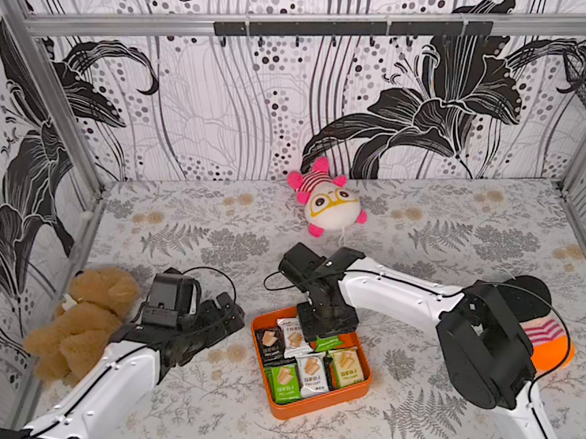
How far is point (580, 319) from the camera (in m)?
0.997
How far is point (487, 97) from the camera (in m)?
1.095
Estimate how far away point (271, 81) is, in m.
1.062
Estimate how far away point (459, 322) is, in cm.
56.2
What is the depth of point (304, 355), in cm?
91.8
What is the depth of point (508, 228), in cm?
114.9
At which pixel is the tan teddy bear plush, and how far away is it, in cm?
(100, 296), 93.0 cm
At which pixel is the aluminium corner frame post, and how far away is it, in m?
(41, 71), 0.995 m
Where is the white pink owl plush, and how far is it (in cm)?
(328, 204), 109.8 cm
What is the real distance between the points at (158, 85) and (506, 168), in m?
0.855
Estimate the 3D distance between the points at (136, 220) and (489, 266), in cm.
81.3
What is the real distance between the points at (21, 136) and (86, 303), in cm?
35.1
